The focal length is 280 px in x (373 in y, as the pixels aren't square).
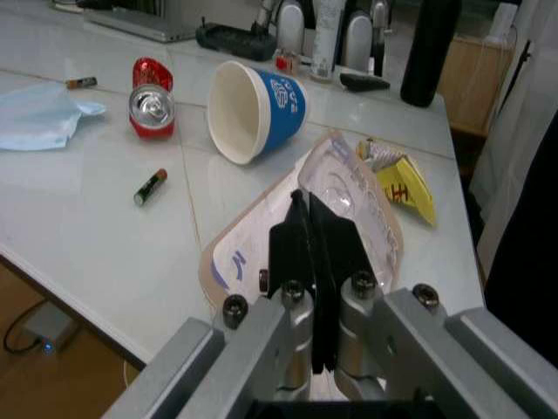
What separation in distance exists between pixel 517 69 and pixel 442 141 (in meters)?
1.626

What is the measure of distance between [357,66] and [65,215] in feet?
3.056

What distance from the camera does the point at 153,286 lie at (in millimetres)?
198

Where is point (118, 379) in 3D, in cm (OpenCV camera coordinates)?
(-53.0, 42.7, 94.6)

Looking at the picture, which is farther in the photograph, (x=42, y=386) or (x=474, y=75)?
(x=474, y=75)

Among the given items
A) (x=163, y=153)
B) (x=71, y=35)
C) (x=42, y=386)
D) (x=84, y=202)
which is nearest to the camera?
(x=84, y=202)

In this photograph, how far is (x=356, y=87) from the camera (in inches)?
24.31

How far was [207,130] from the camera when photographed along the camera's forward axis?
39.1 centimetres

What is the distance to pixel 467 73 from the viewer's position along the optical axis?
1.736 metres

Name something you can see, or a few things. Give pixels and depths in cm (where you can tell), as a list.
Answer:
- pale blue sheet (38, 115): 35.8 cm
- blue-and-white paper cup (255, 110)
- crushed red can (149, 97): 34.8 cm
- small battery (150, 186): 26.5 cm
- yellow wrapper (403, 179): 29.3 cm
- flat clear plastic wrapper (348, 204)

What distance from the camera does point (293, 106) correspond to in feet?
1.161

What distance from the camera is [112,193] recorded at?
0.268m

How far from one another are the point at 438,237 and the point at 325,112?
0.284 m

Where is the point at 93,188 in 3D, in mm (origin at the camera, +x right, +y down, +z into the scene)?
(-174, -15, 269)

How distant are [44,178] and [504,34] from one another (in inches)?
89.25

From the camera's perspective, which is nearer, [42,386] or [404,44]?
[42,386]

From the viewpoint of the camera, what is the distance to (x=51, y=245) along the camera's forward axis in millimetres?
214

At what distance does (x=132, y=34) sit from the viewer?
76.0 centimetres
